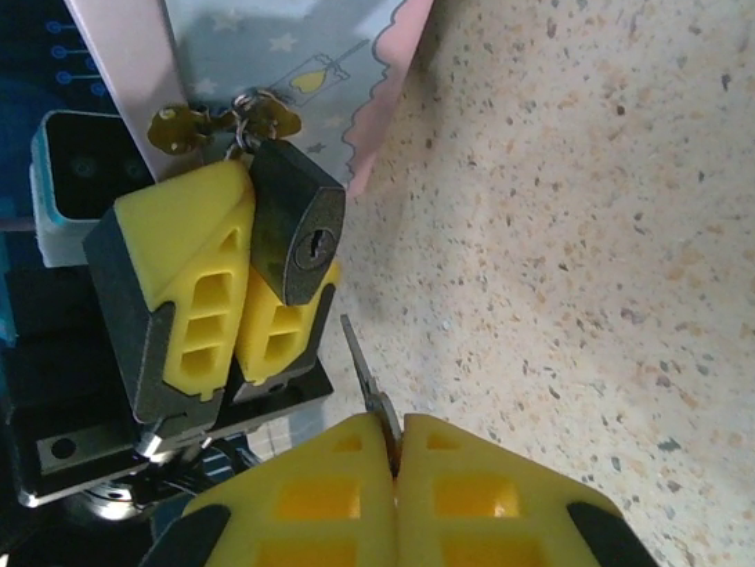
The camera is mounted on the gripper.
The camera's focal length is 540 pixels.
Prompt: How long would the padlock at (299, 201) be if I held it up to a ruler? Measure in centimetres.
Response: 3.8

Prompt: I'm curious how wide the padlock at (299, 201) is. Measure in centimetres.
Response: 2.2

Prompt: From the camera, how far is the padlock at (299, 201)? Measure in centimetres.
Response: 11.9

